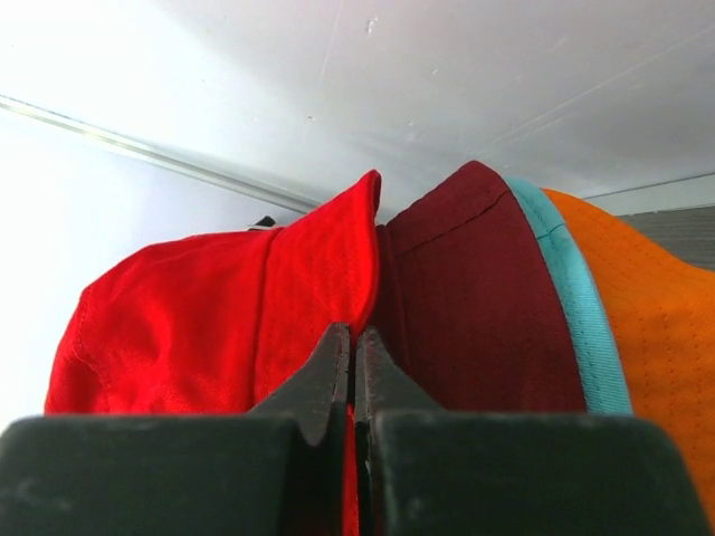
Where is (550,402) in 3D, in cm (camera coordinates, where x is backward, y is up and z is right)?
(-13.9, -3.9, 5.6)

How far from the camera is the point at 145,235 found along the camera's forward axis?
896 millimetres

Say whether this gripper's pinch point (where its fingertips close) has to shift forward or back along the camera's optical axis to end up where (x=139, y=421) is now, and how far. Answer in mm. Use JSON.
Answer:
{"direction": "back", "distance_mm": 115}

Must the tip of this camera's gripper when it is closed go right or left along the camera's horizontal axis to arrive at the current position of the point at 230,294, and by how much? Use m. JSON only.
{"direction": "left", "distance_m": 0.043}

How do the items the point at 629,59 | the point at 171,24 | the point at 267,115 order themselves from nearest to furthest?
the point at 629,59 → the point at 171,24 → the point at 267,115

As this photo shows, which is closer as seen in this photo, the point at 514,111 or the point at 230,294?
the point at 230,294

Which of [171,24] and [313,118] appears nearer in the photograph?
[171,24]

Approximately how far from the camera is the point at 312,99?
39.6 cm

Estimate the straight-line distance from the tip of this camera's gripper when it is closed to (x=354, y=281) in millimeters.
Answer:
16

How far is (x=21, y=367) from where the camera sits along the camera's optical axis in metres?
0.86

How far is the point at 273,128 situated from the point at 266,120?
0.02 meters

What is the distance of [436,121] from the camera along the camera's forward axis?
14.15 inches

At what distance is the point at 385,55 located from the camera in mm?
284

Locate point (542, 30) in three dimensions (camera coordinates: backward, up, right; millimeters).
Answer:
(-216, 107, 83)

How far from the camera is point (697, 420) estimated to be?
149 mm

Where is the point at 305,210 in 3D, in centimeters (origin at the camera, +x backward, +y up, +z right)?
(-92.7, 11.0, -9.9)

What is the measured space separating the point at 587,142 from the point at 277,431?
331 millimetres

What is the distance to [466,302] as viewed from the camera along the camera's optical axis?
0.17 m

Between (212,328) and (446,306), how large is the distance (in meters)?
0.08

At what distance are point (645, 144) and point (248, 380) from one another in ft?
0.90

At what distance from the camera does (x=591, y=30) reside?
20.5cm

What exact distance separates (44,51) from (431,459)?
61.3 centimetres

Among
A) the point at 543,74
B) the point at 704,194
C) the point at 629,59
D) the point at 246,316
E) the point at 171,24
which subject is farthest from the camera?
the point at 171,24

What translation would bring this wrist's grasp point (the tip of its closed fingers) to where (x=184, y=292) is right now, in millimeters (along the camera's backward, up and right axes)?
(-23, 11, -60)

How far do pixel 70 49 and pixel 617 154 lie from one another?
1.605 ft

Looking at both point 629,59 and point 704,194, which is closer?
point 629,59

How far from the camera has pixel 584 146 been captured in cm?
31.8
